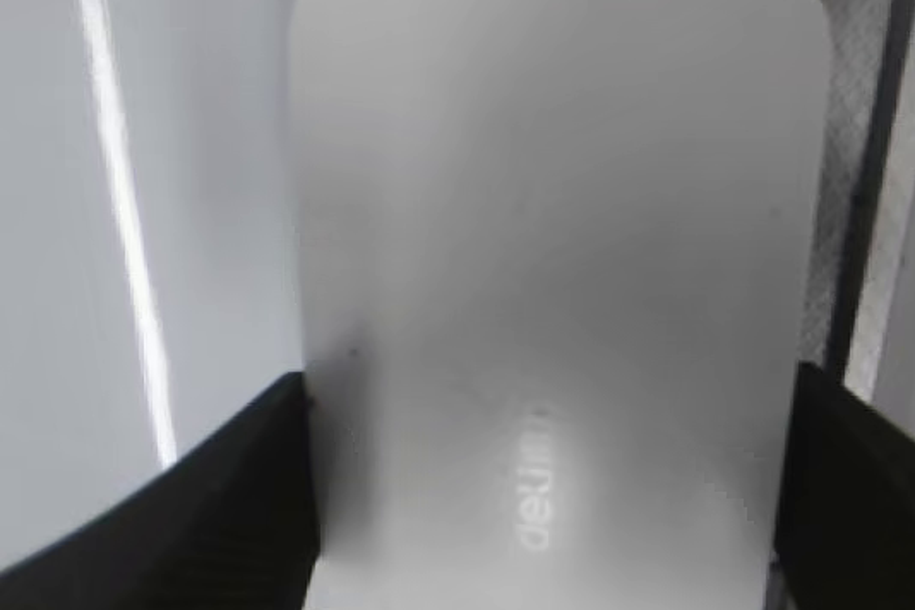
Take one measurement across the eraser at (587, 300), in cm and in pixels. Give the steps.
Actual size ≈ 5.9 cm
Edge pixels: (304, 300), (801, 300)
Apparent size = 801 − 304 = 497 px
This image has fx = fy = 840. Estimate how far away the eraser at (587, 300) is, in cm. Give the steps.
Distance = focal length × actual size / apparent size = 840 × 5.9 / 497 = 10.0 cm
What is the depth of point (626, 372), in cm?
10.1
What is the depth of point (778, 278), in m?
0.098
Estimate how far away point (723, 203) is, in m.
0.096
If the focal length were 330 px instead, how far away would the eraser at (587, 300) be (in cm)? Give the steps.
Distance = focal length × actual size / apparent size = 330 × 5.9 / 497 = 3.9 cm
